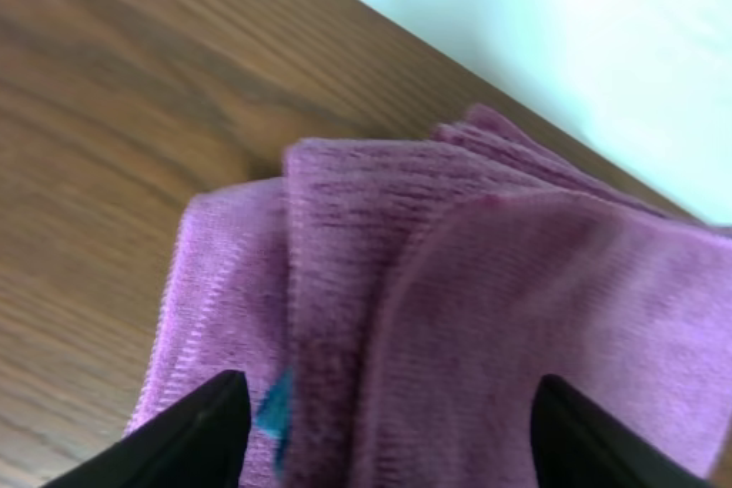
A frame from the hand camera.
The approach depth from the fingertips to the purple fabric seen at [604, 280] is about 0.04 metres.
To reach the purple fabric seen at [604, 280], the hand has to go right.
